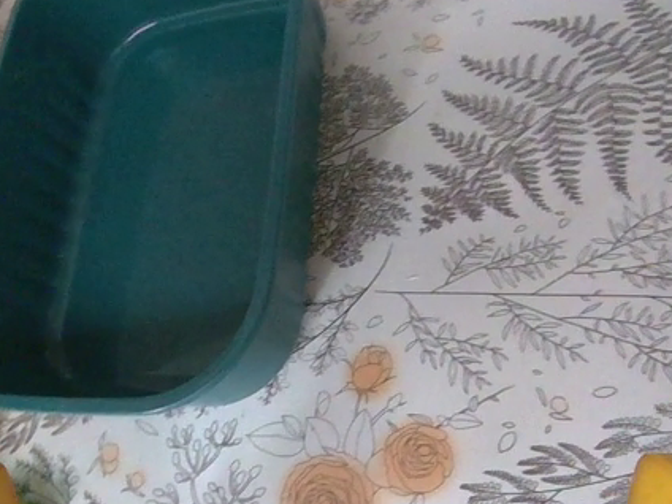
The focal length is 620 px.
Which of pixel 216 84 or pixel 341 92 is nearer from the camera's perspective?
pixel 341 92

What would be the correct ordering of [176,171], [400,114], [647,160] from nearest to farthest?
[647,160] → [400,114] → [176,171]

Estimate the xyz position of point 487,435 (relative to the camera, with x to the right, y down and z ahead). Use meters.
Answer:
(0.057, 0.069, 0.235)

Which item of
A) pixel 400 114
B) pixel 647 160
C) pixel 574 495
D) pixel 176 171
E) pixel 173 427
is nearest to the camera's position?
pixel 574 495

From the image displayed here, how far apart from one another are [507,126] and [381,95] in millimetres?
64

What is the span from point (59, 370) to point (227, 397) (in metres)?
0.111

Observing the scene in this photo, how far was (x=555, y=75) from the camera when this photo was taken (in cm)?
27.8

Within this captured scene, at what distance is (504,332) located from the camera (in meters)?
0.246

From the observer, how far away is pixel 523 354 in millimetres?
241

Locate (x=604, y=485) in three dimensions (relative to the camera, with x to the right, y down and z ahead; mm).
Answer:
(94, 82, 217)

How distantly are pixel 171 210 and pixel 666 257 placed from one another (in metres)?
0.225

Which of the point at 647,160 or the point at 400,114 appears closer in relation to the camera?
the point at 647,160

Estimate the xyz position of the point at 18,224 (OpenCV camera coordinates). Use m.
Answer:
(-0.158, -0.014, 0.300)

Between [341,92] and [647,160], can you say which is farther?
[341,92]

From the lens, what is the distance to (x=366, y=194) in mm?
287

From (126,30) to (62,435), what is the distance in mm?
229

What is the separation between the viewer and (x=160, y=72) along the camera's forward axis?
350mm

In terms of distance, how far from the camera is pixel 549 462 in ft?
0.739

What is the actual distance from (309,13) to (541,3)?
0.111 m

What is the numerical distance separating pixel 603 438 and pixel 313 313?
0.124 meters

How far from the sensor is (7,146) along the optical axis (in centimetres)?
29.9

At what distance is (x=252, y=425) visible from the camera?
26.5cm

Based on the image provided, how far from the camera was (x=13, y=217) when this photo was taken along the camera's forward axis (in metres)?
0.298
